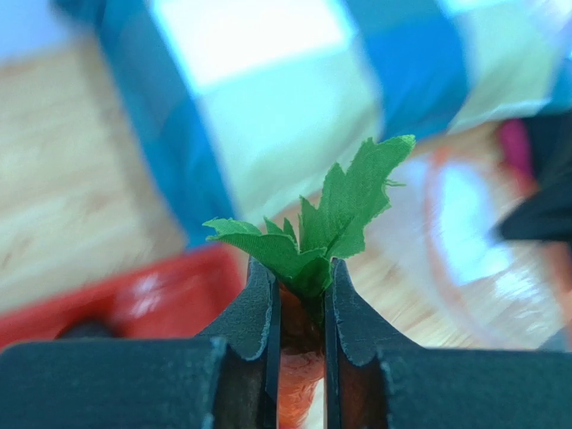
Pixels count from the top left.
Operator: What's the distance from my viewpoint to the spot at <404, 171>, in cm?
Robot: Roughly 59.4 centimeters.
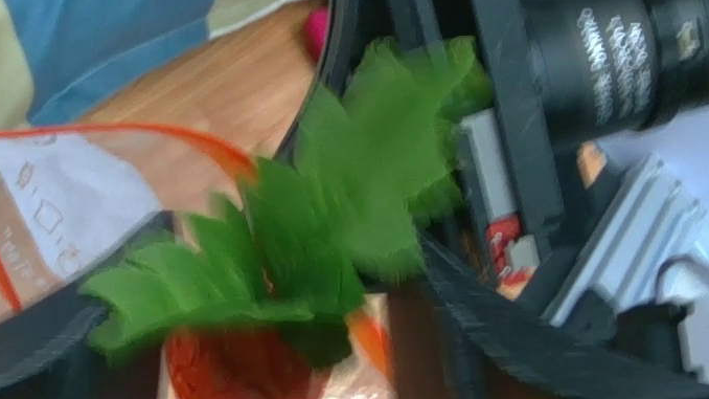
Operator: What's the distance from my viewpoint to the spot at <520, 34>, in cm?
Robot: Roughly 16.0 centimeters.
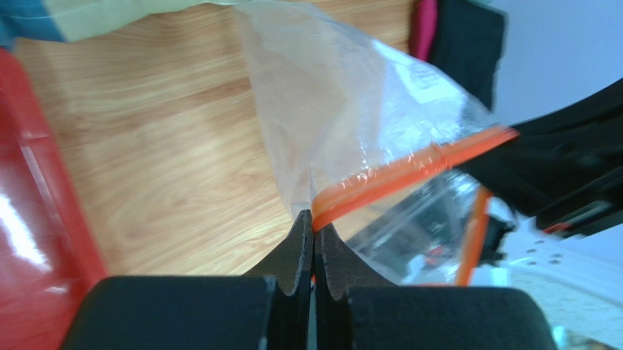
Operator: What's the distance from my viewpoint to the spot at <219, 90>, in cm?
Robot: Roughly 33.9 centimeters.
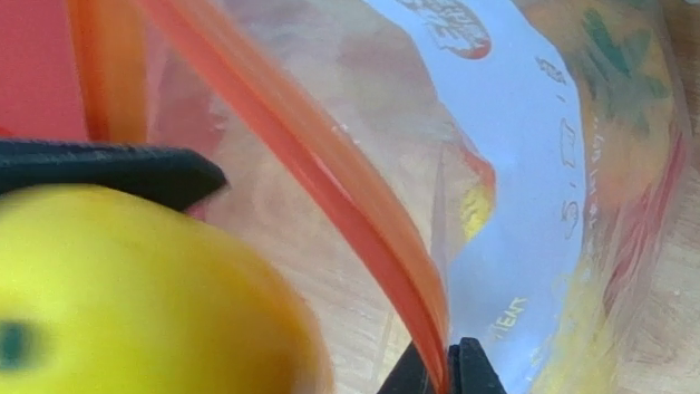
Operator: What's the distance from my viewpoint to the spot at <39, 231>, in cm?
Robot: Roughly 13.0 centimeters.
